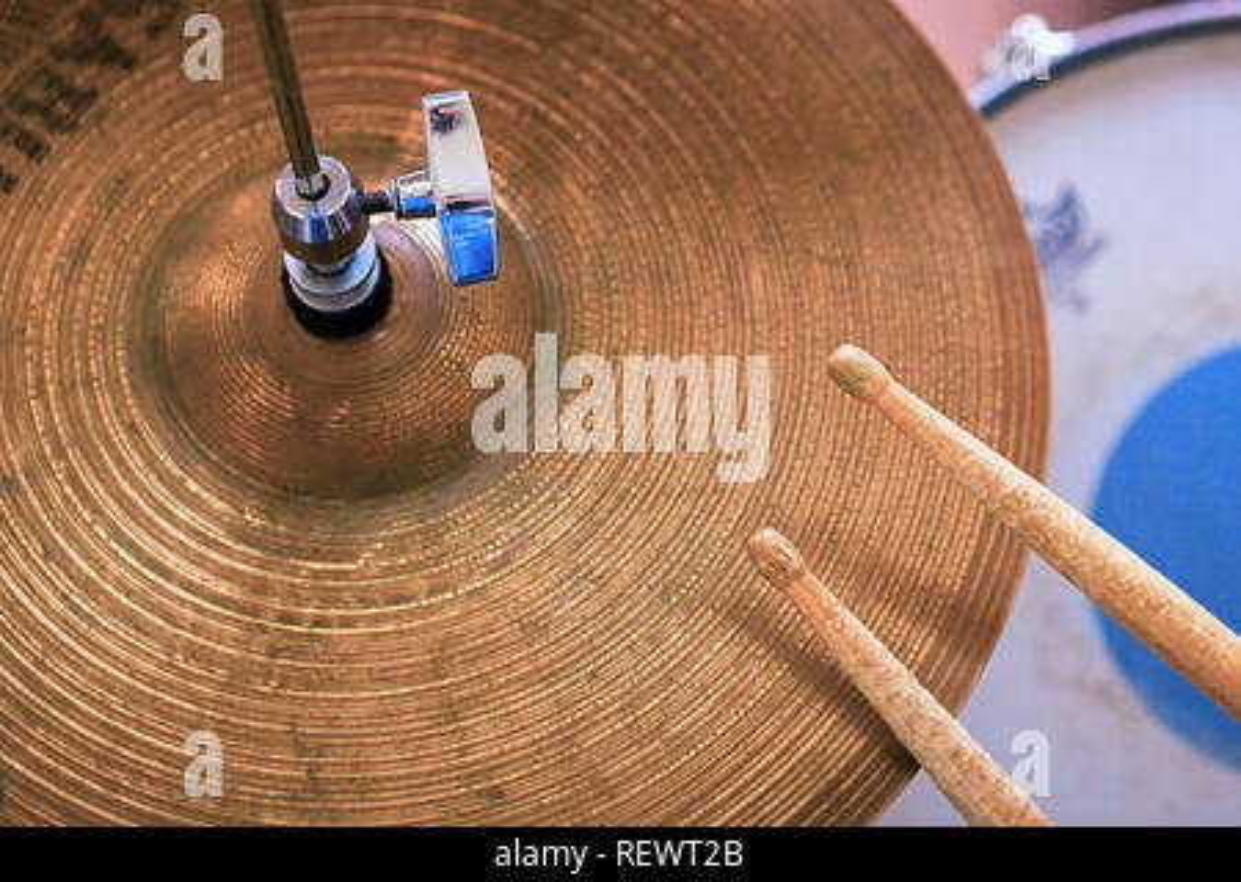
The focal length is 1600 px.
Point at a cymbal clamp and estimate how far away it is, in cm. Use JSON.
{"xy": [348, 241], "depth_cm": 46.3}
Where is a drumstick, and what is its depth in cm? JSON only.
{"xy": [897, 695], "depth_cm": 46.3}
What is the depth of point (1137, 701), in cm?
60.7
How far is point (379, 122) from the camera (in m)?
0.522
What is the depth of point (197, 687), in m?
0.475
